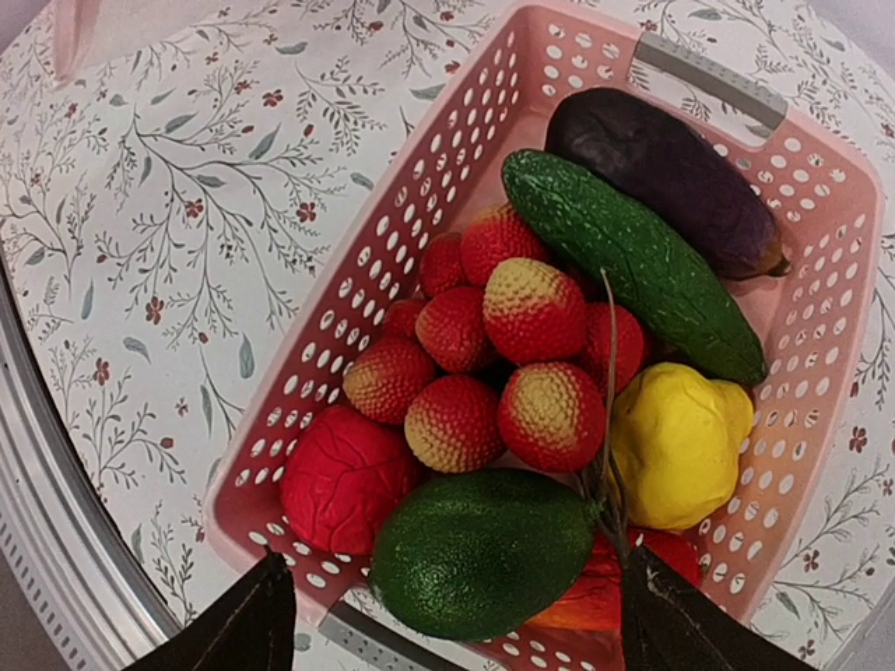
Tell me which is closer to the gripper's fingertips, the grey handle seen at (x=753, y=98) or the green cucumber seen at (x=597, y=227).
(A) the grey handle (B) the green cucumber
B
which way from the gripper is the pink basket seen at (x=548, y=49) in the image, left or right?
(A) left (B) right
B
Toward the pink basket seen at (x=548, y=49), does the green cucumber seen at (x=597, y=227) need to move up or down in the image?
(A) down (B) up
B
